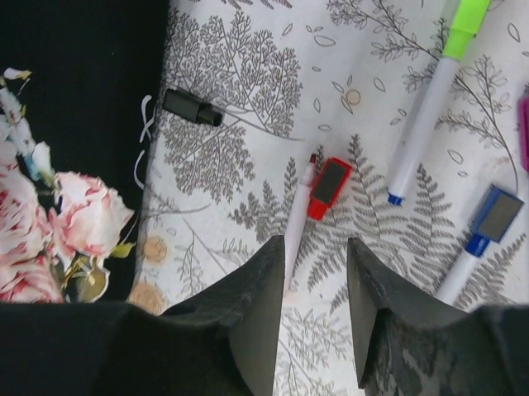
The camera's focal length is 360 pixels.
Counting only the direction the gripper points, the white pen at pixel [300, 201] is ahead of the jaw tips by 4.4 cm.
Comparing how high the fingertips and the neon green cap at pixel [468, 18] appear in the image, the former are lower.
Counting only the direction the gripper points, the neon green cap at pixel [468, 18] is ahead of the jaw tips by 7.6 cm.
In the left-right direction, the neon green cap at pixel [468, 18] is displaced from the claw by 6.5 cm right.
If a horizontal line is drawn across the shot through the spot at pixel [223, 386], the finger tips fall above it.
